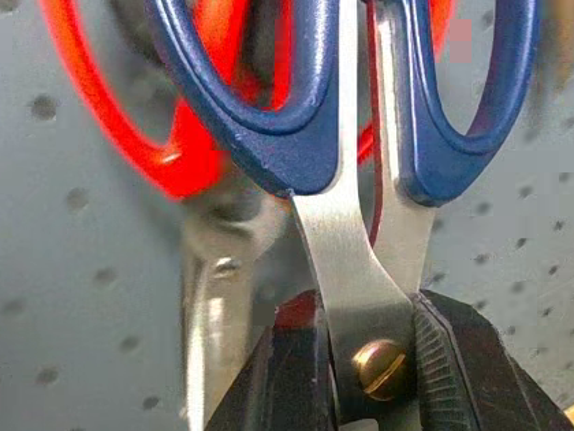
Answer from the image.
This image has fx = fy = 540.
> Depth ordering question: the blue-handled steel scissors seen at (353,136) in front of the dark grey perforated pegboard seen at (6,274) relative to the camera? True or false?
True.
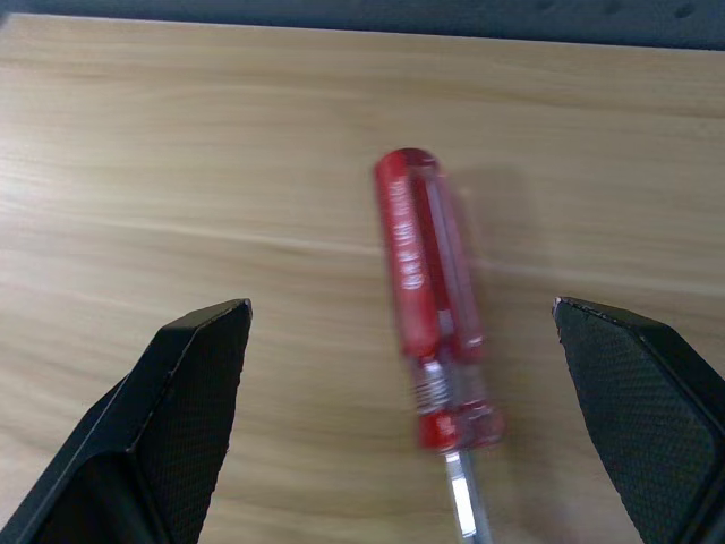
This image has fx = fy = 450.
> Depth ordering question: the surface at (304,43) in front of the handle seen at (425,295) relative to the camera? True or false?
False.
